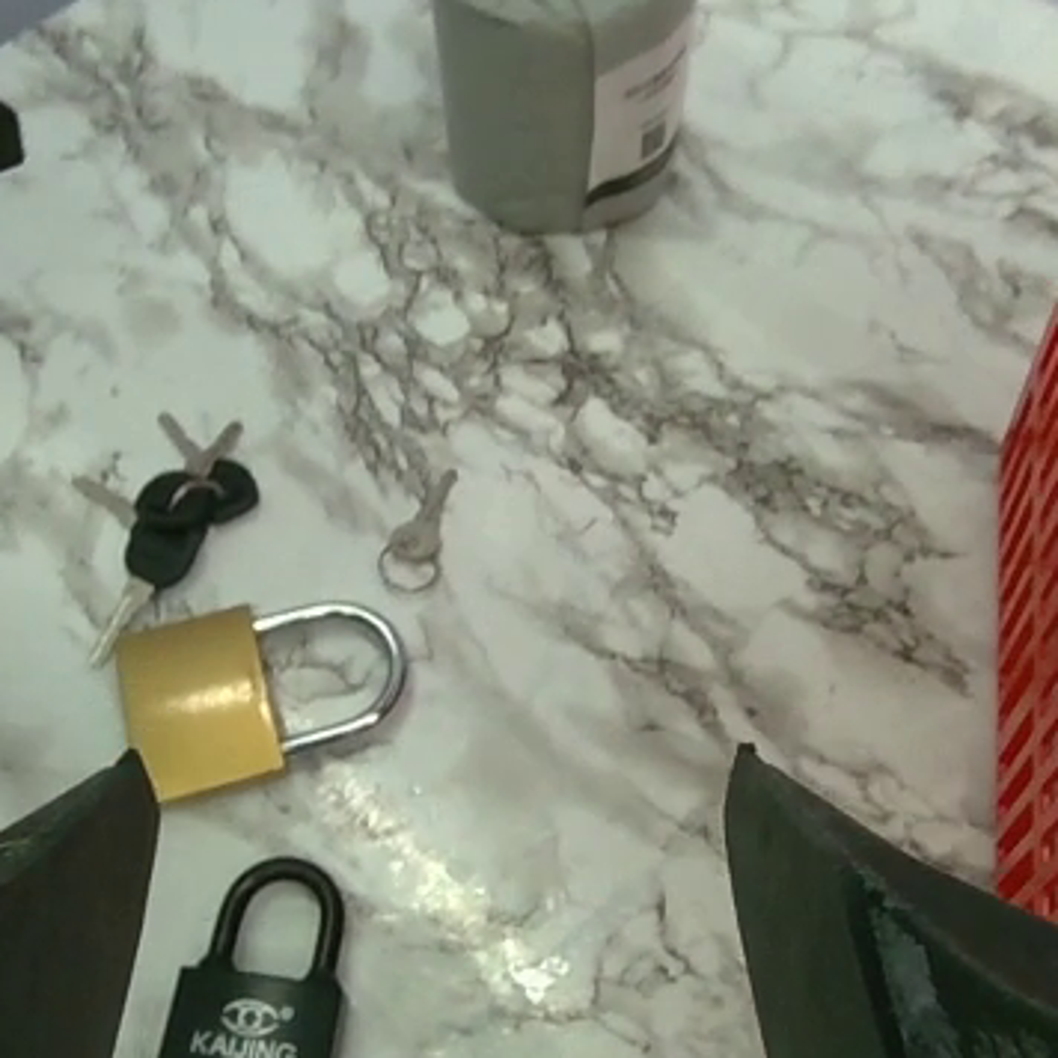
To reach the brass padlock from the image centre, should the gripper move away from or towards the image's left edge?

Towards

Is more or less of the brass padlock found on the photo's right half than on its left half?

Less

